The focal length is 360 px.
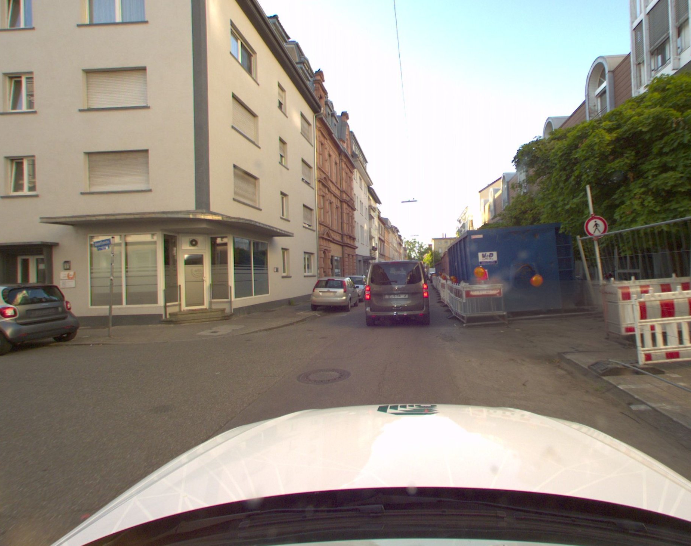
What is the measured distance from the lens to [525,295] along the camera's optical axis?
272 inches

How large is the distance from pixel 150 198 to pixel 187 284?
305cm

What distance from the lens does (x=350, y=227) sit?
111 ft

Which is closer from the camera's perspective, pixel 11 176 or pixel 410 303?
pixel 410 303

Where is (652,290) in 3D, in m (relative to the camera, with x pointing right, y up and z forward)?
(5.62, -0.33, 5.83)

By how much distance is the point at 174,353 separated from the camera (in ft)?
26.5

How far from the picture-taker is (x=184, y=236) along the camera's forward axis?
45.3 feet

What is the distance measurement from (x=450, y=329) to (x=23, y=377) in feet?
27.1

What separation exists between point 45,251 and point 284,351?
414 inches

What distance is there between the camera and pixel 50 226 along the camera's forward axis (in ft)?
44.4

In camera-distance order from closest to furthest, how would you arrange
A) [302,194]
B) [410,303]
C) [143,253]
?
[410,303]
[143,253]
[302,194]

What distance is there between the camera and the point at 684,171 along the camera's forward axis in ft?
16.4

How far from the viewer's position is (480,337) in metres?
6.68

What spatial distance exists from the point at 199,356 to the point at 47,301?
16.6 feet

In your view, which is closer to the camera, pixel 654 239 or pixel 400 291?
pixel 654 239

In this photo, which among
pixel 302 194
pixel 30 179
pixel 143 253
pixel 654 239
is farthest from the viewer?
pixel 302 194

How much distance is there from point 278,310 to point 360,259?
22872 mm

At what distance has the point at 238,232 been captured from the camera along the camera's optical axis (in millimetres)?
14510

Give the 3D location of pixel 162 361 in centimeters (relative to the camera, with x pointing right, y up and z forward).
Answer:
(-325, -159, 728)

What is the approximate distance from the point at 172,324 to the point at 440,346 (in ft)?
30.0

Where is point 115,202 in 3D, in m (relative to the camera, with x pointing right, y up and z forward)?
(-7.30, 2.27, 13.11)

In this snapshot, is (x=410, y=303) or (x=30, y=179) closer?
(x=410, y=303)

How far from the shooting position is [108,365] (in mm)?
7218
